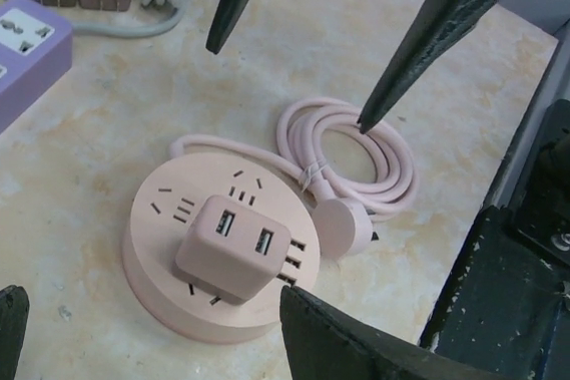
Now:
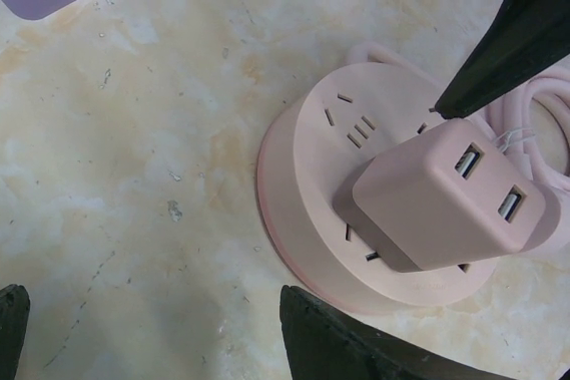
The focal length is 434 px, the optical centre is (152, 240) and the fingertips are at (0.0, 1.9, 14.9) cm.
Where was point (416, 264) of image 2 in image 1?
[240, 297]
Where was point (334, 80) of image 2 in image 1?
[152, 180]
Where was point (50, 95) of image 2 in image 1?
out of view
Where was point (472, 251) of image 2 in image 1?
[257, 280]
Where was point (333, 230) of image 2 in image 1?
[179, 291]
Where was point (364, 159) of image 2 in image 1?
[190, 229]
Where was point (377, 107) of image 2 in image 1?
[191, 188]
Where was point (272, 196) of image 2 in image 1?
[136, 277]
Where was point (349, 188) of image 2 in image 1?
[175, 258]
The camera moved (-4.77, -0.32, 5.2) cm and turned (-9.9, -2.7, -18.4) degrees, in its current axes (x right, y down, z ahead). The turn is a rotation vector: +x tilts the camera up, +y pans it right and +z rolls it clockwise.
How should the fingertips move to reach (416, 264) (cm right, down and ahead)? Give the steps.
Match in image 1: (240, 297)
Lens distortion: small
Corrected for the turn = (240, 297) rotated by (9.9, 2.7, 18.4) degrees = (249, 251)
Parallax in x = 249 − 416 = -167 px
Pixels from centre = 249 − 152 = 97 px
Depth = (focal length × move right − pixels from centre × move ahead) ÷ parallax = (434 × (-4.77) − 97 × 5.2) ÷ (-167) = (-2070.18 − 504.4) ÷ (-167) = -2574.58 ÷ (-167) = 15.4 cm
Right of the camera = (x − centre x) × depth ÷ focal length = (416 − 152) × 15.4 ÷ 434 = 9.4 cm
Down from the camera = (y − centre y) × depth ÷ focal length = (264 − 240) × 15.4 ÷ 434 = 0.9 cm
From the fingertips = (right, down, depth) − fingertips = (9.4, 0.9, 15.4) − (0.0, 1.9, 14.9) = (9.4, -1.0, 0.5) cm
Would the fingertips close on that exact spot? no
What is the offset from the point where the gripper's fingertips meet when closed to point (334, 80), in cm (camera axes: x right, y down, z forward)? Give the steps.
Match in image 1: (152, 180)
Lens distortion: small
Corrected for the turn = (152, 180) rotated by (9.9, 2.7, 18.4) degrees = (205, 109)
Parallax in x = 205 − 334 = -129 px
Pixels from centre = 205 − 152 = 53 px
Depth = (focal length × move right − pixels from centre × move ahead) ÷ parallax = (434 × (-4.77) − 53 × 5.2) ÷ (-129) = (-2070.18 − 275.6) ÷ (-129) = -2345.78 ÷ (-129) = 18.2 cm
Right of the camera = (x − centre x) × depth ÷ focal length = (334 − 152) × 18.2 ÷ 434 = 7.6 cm
Down from the camera = (y − centre y) × depth ÷ focal length = (80 − 240) × 18.2 ÷ 434 = -6.7 cm
From the fingertips = (right, down, depth) − fingertips = (7.6, -6.7, 18.2) − (0.0, 1.9, 14.9) = (7.6, -8.6, 3.3) cm
Would the fingertips close on that exact spot? no
